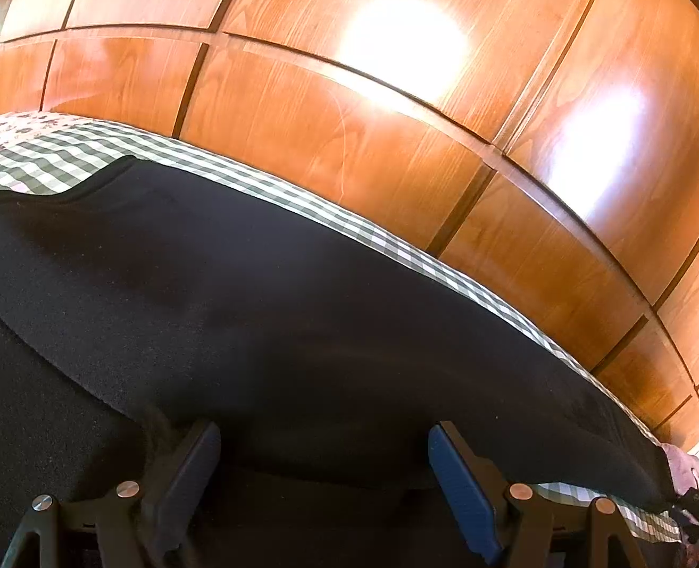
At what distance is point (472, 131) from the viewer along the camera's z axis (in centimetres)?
35.5

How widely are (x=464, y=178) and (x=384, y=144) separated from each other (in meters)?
0.108

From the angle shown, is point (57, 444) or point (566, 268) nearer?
point (57, 444)

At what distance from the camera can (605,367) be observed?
18.63 inches

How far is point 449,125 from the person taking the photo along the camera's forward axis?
0.358m

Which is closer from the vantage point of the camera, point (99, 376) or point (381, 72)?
point (99, 376)

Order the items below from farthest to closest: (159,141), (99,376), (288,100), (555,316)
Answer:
(555,316) > (288,100) > (159,141) > (99,376)

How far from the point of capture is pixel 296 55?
33.6cm

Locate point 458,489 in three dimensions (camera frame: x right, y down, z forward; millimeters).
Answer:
(36, 63, 84)

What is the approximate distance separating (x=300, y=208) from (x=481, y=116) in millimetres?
253

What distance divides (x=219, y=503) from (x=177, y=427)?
32 millimetres

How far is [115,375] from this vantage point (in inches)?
3.98

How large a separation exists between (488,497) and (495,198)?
39.6 cm

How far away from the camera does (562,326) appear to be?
1.484 ft

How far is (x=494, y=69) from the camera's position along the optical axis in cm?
31.0

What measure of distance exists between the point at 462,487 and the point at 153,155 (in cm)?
36.6

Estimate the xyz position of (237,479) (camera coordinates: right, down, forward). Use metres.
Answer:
(-0.040, 0.070, 0.098)

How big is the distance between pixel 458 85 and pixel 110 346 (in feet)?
1.373

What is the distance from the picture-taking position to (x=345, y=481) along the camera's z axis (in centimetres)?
11.4

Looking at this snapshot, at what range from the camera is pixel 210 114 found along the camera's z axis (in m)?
0.381

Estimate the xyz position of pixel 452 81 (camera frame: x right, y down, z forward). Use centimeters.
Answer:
(12.7, -25.0, 32.9)

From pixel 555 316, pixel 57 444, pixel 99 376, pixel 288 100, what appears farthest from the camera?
pixel 555 316

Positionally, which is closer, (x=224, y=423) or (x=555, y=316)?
(x=224, y=423)
